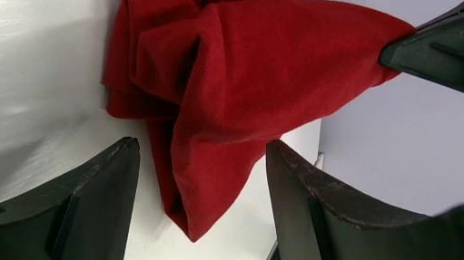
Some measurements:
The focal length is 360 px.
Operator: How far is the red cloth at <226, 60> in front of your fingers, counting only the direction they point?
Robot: 3.7 cm or so.
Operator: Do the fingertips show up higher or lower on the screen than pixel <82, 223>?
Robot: The fingertips are higher in the image.
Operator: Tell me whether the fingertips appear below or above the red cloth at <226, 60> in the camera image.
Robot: In the camera image, the fingertips are below the red cloth at <226, 60>.
